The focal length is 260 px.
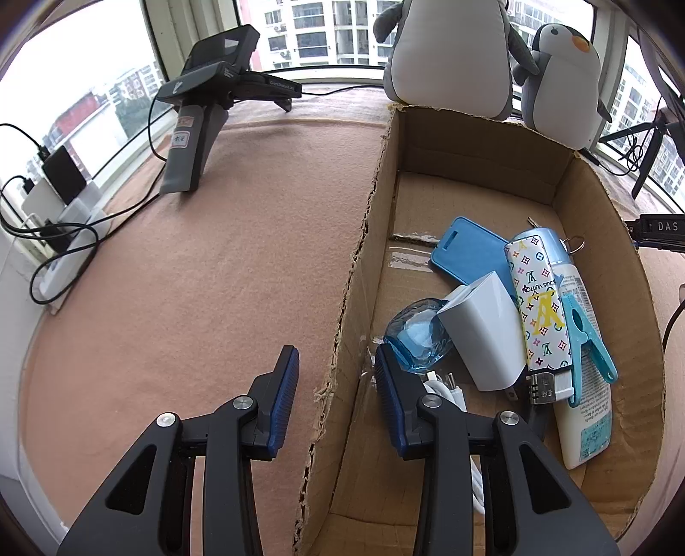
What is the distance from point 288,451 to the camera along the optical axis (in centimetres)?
9.8

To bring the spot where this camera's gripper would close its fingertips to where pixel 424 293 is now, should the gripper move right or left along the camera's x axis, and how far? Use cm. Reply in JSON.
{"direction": "right", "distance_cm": 4.3}

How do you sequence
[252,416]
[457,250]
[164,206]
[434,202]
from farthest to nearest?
[164,206]
[434,202]
[457,250]
[252,416]

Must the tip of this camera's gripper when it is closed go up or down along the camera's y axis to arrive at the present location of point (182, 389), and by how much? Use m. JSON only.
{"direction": "down", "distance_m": 0.021}

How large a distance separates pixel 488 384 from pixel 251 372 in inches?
4.21

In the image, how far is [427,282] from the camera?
13.1 centimetres

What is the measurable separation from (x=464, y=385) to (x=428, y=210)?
0.107m

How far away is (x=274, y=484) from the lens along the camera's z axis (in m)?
0.090

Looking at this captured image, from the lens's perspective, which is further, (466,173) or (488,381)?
(466,173)

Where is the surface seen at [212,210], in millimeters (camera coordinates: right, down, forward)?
(-96, -55, 178)

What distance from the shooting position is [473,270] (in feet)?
0.389

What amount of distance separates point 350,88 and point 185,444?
0.417 meters

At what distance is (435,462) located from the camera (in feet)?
0.171

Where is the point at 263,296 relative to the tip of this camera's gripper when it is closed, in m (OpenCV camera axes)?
(-0.040, -0.028, 0.008)

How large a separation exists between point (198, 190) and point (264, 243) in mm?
101

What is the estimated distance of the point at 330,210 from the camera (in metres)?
0.167

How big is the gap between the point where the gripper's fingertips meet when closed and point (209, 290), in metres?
0.083

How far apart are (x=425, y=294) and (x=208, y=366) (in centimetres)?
11.7

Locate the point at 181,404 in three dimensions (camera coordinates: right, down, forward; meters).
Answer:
(-0.082, 0.063, 0.109)

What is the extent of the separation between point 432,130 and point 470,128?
0.027m

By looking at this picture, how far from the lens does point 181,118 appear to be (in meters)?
0.162

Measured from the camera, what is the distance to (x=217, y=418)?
0.217ft

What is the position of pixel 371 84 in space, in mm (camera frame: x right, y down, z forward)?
(48, -294, 306)

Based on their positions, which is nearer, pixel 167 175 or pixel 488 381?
pixel 488 381

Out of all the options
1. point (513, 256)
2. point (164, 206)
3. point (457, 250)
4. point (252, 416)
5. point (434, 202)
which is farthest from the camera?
point (164, 206)

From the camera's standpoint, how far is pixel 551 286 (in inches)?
3.34
